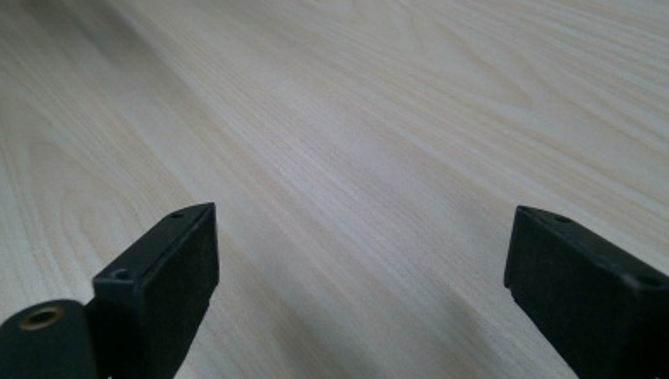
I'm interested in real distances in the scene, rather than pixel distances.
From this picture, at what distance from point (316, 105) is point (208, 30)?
0.086 m

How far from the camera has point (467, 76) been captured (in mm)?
176

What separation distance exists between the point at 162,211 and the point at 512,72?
0.166m

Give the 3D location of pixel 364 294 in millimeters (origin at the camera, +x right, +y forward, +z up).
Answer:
(10, 124, -35)

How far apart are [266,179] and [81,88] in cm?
11.6

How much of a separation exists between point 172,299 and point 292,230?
0.228 feet

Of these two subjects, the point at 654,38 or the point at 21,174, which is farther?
the point at 654,38

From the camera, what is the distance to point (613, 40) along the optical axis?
0.603 feet

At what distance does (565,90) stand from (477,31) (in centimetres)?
5.3

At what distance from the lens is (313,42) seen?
0.636 feet

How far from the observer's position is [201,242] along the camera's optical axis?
84 mm

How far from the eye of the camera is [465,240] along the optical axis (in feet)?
0.433

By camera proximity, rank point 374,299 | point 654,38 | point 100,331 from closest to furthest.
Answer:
point 100,331 < point 374,299 < point 654,38

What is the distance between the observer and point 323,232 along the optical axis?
0.447 feet

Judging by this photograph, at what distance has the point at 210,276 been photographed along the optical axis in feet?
0.294

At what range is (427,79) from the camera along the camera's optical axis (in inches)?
6.91

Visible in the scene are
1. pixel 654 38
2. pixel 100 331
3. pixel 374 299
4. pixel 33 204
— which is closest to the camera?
pixel 100 331

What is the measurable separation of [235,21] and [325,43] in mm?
55

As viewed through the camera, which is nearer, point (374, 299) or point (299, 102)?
point (374, 299)

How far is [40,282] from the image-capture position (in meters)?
0.131

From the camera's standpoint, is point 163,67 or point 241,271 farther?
point 163,67

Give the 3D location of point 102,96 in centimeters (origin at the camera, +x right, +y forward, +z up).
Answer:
(-11.4, 18.0, 4.6)

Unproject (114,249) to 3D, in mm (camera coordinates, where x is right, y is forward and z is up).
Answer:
(-82, 136, -22)
